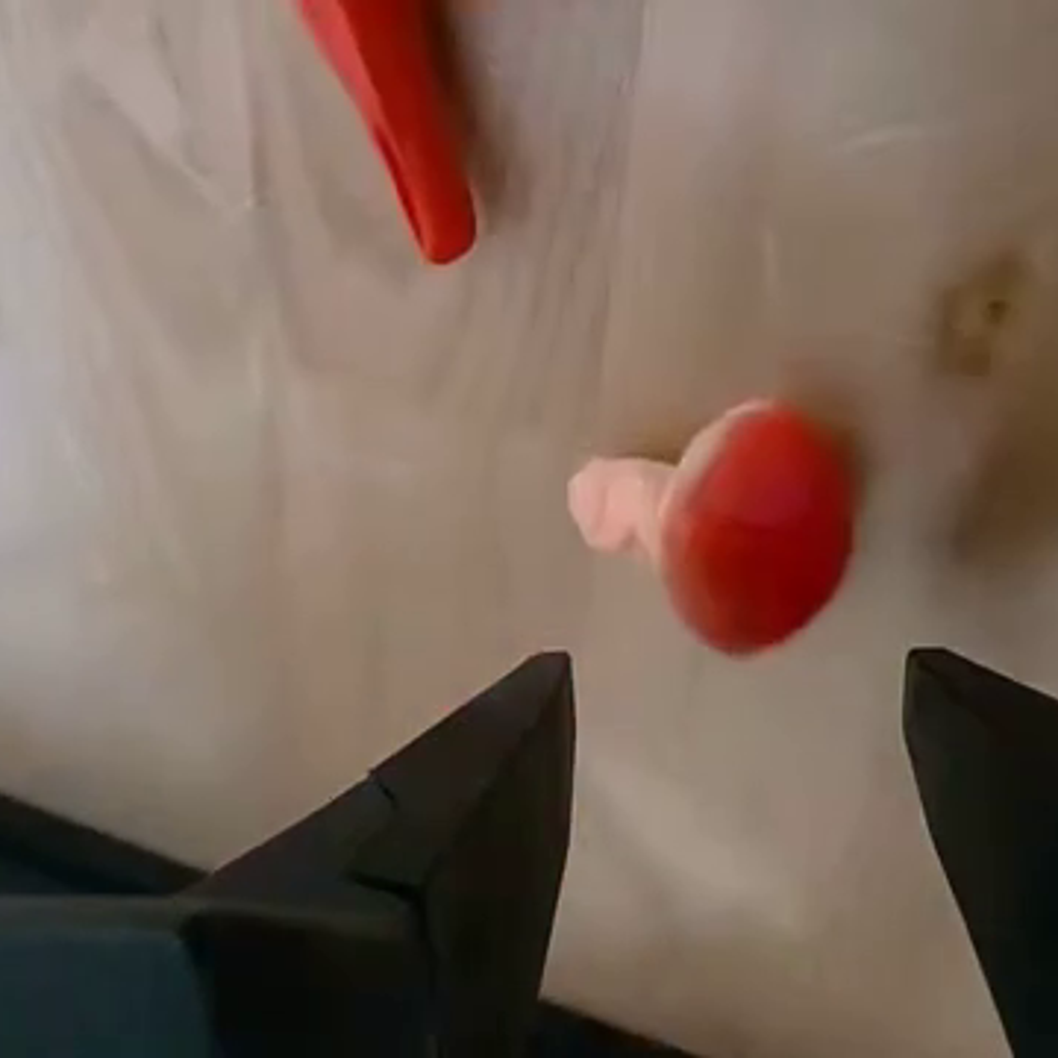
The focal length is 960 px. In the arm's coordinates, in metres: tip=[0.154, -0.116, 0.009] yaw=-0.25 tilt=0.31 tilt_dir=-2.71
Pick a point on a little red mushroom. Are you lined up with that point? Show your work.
Little red mushroom: at (733, 527)
Going straight down, the gripper lands at: (758, 610)
Error right in the picture ≈ -0.001 m
Error up in the picture ≈ 0.024 m
Picture right, in the arm's axes = (cos(yaw), sin(yaw)) = (cos(-0.25), sin(-0.25)) = (0.969, -0.247)
Picture up, in the arm's axes = (-sin(yaw), cos(yaw)) = (0.247, 0.969)
Move = error right * picture right + error up * picture up = -0.001 * (0.969, -0.247) + 0.024 * (0.247, 0.969) = (0.005, 0.024) m
Goal = tip + move = (0.154, -0.116) + (0.005, 0.024) = (0.159, -0.092) m
Length of the move = sqrt(0.005^2 + 0.024^2) = 0.025 m
Lined up (within 0.02 m)? 0.025 >= 0.02, so no
